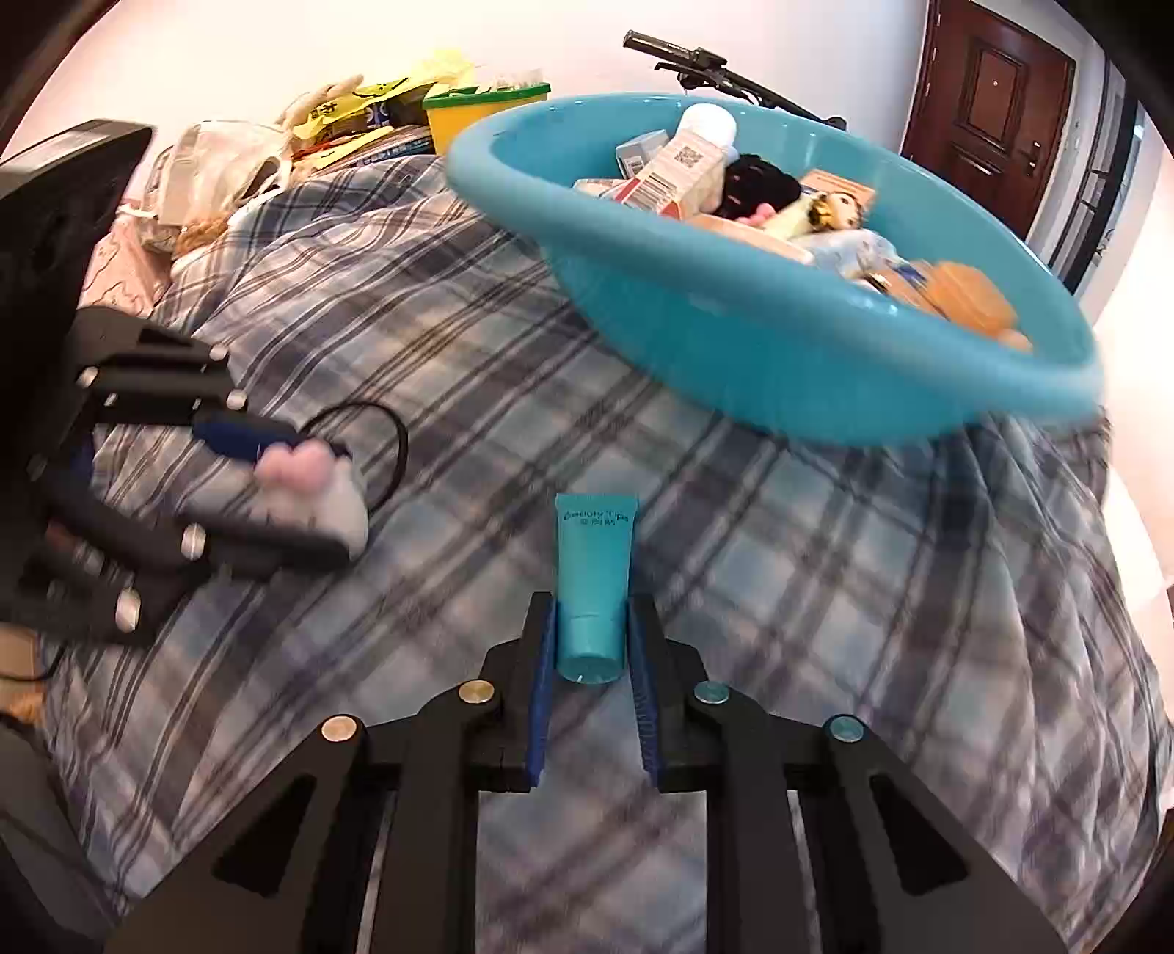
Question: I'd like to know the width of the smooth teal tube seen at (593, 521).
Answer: Just about 1.9 cm.

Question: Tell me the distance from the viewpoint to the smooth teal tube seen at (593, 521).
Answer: The depth is 13.2 cm.

